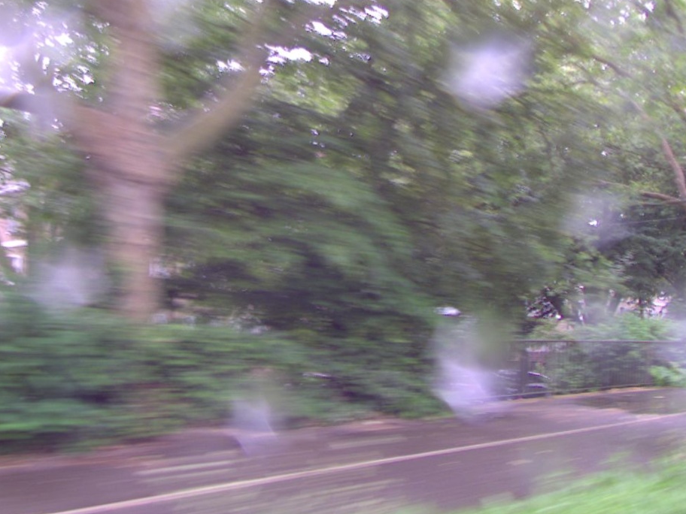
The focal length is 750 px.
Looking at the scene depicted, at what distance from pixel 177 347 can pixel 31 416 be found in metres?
1.83

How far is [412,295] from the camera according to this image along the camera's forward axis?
9875 millimetres

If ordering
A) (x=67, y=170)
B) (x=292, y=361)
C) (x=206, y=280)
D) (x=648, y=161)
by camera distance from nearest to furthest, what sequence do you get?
(x=292, y=361) → (x=67, y=170) → (x=206, y=280) → (x=648, y=161)

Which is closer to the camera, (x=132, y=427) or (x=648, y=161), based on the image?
(x=132, y=427)

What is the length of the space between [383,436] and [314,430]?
750 mm

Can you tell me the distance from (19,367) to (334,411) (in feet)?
12.7

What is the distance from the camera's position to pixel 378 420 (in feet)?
30.5

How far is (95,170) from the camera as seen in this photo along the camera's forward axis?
7462mm

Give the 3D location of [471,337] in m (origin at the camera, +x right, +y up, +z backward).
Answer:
(1.92, -1.18, -11.64)

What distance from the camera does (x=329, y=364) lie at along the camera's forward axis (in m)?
8.97

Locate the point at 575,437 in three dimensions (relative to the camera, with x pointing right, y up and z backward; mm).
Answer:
(2617, -1992, -8763)

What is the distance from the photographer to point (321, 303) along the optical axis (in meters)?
9.65

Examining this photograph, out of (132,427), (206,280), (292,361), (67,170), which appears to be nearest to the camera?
(132,427)

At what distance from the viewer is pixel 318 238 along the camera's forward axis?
31.9 ft

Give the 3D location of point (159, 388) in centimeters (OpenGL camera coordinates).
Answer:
(-184, -126, -724)

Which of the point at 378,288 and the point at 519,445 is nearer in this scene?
the point at 519,445

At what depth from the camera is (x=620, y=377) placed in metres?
18.3

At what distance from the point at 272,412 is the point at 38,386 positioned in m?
2.75

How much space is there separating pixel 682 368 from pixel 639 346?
101 cm

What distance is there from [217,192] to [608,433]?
17.8ft

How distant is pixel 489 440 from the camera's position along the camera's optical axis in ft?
27.0

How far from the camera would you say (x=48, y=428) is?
636 cm

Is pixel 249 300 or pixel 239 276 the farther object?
pixel 239 276
